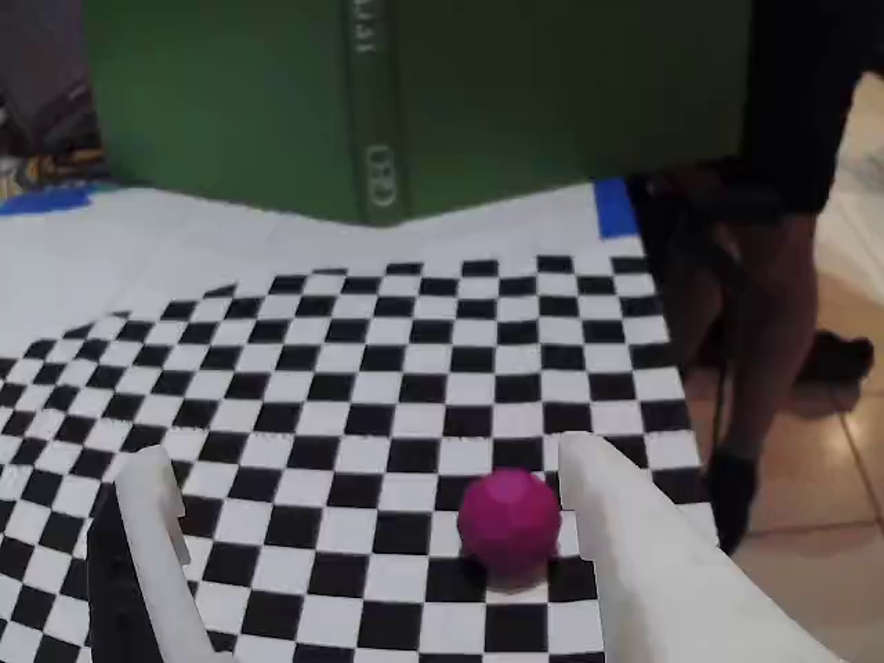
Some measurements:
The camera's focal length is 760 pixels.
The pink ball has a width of 3.2 centimetres.
